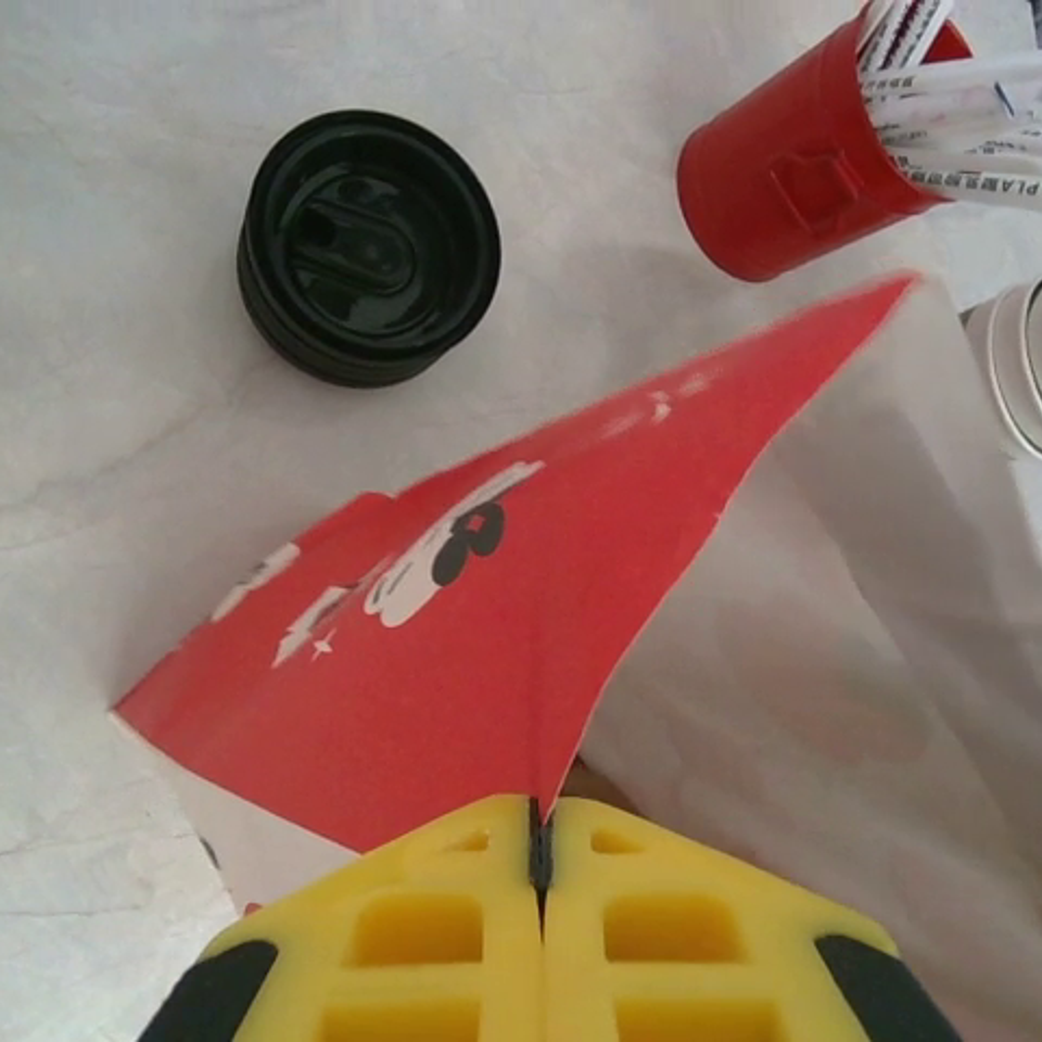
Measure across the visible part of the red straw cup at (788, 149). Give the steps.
Real span ≈ 8.4 cm
Opposite edges: (761, 87), (833, 250)
Span in pixels = √((833 - 761)² + (250 - 87)²) = 178 px
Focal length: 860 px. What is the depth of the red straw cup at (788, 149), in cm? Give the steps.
Depth = focal length · real span / span in pixels = 860 · 8.4 / 178 = 40.6 cm
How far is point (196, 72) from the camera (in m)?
0.328
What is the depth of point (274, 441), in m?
0.329
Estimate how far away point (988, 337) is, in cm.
38.8
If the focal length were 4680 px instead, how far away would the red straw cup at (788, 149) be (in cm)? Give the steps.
Depth = focal length · real span / span in pixels = 4680 · 8.4 / 178 = 220.9 cm
